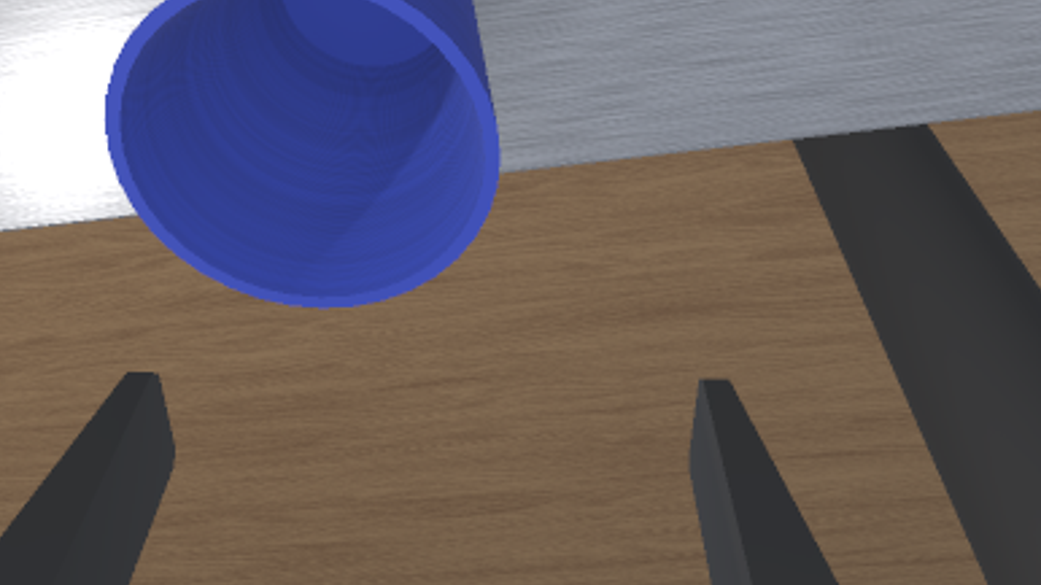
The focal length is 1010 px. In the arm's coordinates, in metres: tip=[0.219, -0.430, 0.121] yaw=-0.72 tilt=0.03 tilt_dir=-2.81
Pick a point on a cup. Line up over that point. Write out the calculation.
Cup: pixel (314, 106)
Where the gripper would land: (470, 74)
Offset right in the image ≈ -0.044 m
Offset up in the image ≈ -0.033 m
Image right, in the arm's axes = (cos(yaw), sin(yaw)) = (cos(-0.72), sin(-0.72)) = (0.752, -0.659)
Image up, in the arm's axes = (-sin(yaw), cos(yaw)) = (0.659, 0.752)
Move = offset right × image right + offset up × image up = -0.044 × (0.752, -0.659) + (-0.033) × (0.659, 0.752) = (-0.055, 0.004) m
Goal = tip + move = (0.219, -0.430) + (-0.055, 0.004) = (0.164, -0.426) m
Length of the move = √((-0.055)² + 0.004²) = 0.055 m
Lined up to begin with (within 0.02 m)? 0.055 ≥ 0.02, so no
